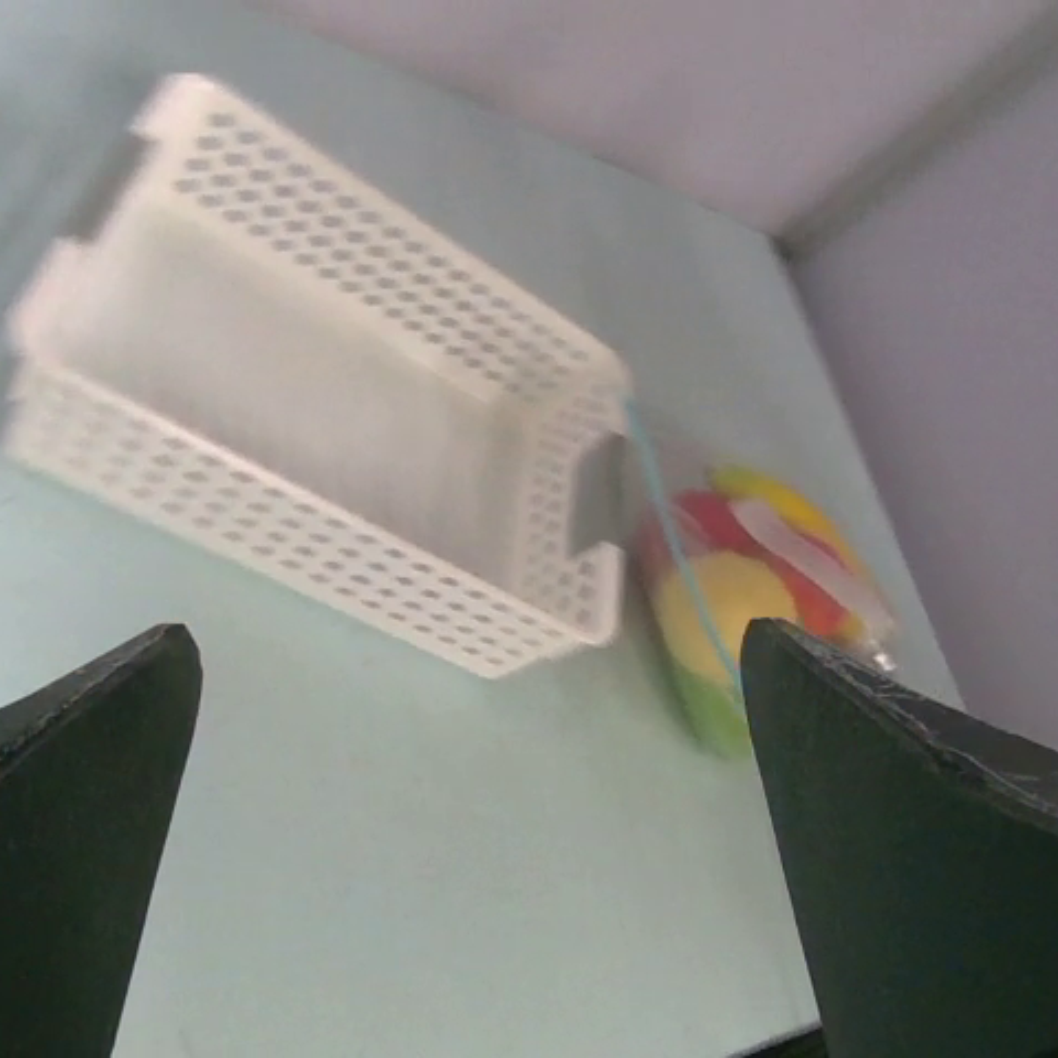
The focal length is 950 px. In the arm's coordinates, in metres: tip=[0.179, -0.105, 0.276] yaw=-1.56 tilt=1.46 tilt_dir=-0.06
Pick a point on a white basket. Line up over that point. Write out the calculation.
White basket: at (303, 386)
Spot straight below the gripper: (45, 925)
Error right in the picture ≈ 0.069 m
Error up in the picture ≈ 0.288 m
Picture right, in the arm's axes = (cos(yaw), sin(yaw)) = (cos(-1.56), sin(-1.56)) = (0.011, -1.000)
Picture up, in the arm's axes = (-sin(yaw), cos(yaw)) = (1.000, 0.011)
Move = error right * picture right + error up * picture up = 0.069 * (0.011, -1.000) + 0.288 * (1.000, 0.011) = (0.289, -0.066) m
Goal = tip + move = (0.179, -0.105) + (0.289, -0.066) = (0.468, -0.171) m
Distance to move = sqrt(0.289^2 + (-0.066)^2) = 0.296 m
Lined up before the move (within 0.02 m)? 0.296 >= 0.02, so no
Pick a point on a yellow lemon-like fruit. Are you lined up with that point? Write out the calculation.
Yellow lemon-like fruit: at (746, 594)
Spot straight below the gripper: (45, 925)
Error right in the picture ≈ 0.309 m
Error up in the picture ≈ 0.193 m
Picture right, in the arm's axes = (cos(yaw), sin(yaw)) = (cos(-1.56), sin(-1.56)) = (0.011, -1.000)
Picture up, in the arm's axes = (-sin(yaw), cos(yaw)) = (1.000, 0.011)
Move = error right * picture right + error up * picture up = 0.309 * (0.011, -1.000) + 0.193 * (1.000, 0.011) = (0.196, -0.307) m
Goal = tip + move = (0.179, -0.105) + (0.196, -0.307) = (0.375, -0.412) m
Distance to move = sqrt(0.196^2 + (-0.307)^2) = 0.364 m
Lined up (within 0.02 m)? 0.364 >= 0.02, so no
